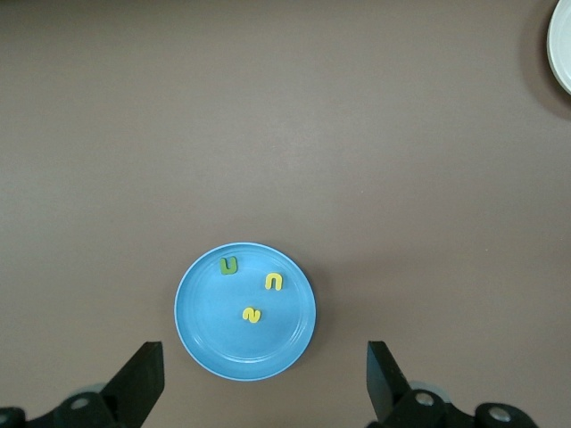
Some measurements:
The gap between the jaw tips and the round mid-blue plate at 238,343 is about 14.2 in.
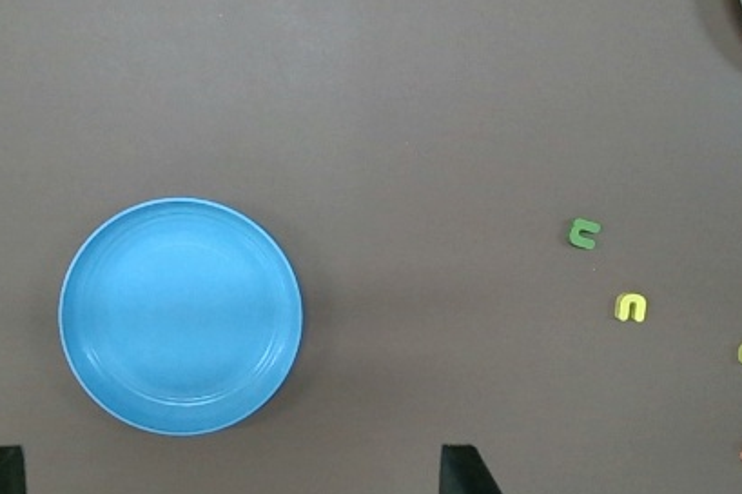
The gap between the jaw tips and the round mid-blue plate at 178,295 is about 17.0 in.
